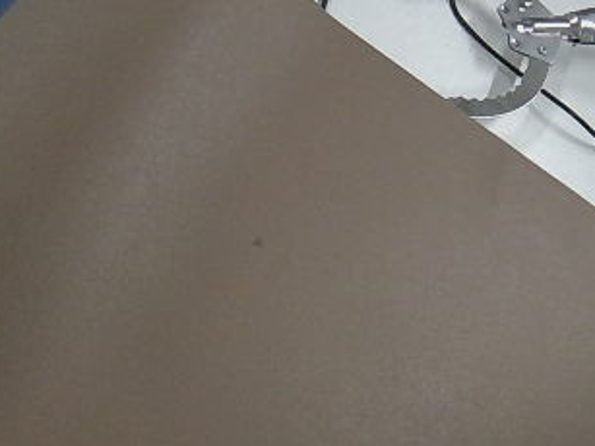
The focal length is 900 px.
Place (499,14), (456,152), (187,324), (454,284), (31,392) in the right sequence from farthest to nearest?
1. (499,14)
2. (456,152)
3. (454,284)
4. (187,324)
5. (31,392)

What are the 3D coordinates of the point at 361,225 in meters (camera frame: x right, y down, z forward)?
(0.025, 0.001, 0.353)

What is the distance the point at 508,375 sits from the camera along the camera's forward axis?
352 mm

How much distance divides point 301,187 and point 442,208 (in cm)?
6.5

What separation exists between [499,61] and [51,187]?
1.185 ft

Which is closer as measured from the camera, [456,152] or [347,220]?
[347,220]

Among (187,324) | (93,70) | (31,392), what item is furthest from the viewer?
(93,70)

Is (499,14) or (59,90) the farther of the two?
(499,14)

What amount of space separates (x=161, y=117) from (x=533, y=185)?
17.0cm

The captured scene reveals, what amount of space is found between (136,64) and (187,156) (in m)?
0.039

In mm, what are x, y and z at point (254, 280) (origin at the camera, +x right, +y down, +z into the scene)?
(-15, 20, 324)

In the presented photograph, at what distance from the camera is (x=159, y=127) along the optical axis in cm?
33.4

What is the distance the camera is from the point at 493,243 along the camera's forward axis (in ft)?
1.239

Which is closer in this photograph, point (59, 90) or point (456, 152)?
point (59, 90)

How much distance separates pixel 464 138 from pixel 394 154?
4.0 cm

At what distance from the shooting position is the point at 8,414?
0.272 metres

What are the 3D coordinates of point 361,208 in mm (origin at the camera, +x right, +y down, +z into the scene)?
(25, -6, 357)

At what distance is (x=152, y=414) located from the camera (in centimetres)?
28.9

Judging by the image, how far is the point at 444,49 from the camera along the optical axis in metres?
0.568

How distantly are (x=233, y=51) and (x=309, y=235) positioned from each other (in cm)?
8.0

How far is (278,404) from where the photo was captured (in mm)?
308

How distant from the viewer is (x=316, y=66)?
37.7cm

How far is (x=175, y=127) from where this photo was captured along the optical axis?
0.337 meters
